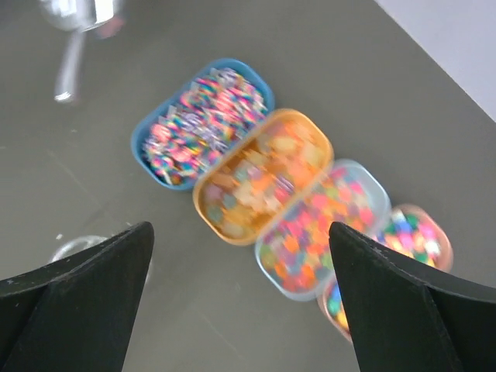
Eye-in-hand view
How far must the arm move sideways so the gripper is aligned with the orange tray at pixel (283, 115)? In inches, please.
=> Right 2.0 inches
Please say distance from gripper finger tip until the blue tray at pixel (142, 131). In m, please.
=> Approx. 0.290 metres
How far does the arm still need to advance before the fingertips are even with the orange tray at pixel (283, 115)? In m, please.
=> Approx. 0.257 metres
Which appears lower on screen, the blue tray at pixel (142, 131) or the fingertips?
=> The fingertips
